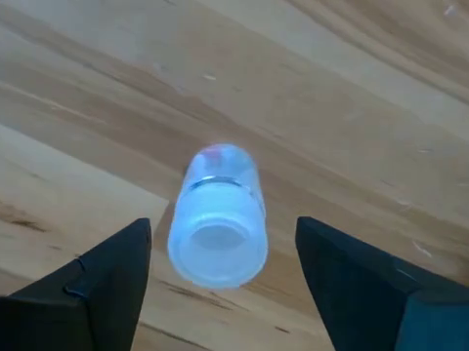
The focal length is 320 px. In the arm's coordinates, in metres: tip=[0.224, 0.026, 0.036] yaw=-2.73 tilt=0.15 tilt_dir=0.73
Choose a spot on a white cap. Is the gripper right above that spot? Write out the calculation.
White cap: at (217, 235)
Spot straight below the gripper: (229, 230)
Gap right in the picture ≈ -0.003 m
Gap up in the picture ≈ 0.005 m
Picture right, in the arm's axes = (cos(yaw), sin(yaw)) = (cos(-2.73), sin(-2.73)) = (-0.916, -0.400)
Picture up, in the arm's axes = (-sin(yaw), cos(yaw)) = (0.400, -0.916)
Move = gap right × picture right + gap up × picture up = -0.003 × (-0.916, -0.400) + 0.005 × (0.400, -0.916) = (0.005, -0.003) m
Target = tip + move = (0.224, 0.026) + (0.005, -0.003) = (0.229, 0.023) m
Length of the move = √(0.005² + (-0.003)²) = 0.006 m
Lined up (within 0.02 m)? 0.006 < 0.02, so yes
